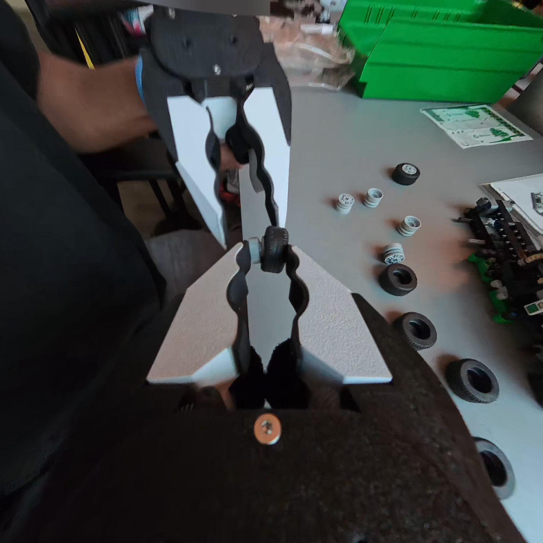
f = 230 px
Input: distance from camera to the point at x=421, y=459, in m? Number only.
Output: 0.045
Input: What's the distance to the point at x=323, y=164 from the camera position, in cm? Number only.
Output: 30.8
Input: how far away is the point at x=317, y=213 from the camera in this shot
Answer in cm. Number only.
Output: 26.2
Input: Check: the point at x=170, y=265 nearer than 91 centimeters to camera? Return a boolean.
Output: True
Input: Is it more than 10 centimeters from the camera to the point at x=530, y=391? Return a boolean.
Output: True
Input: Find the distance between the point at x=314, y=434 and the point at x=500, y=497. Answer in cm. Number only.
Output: 17.9
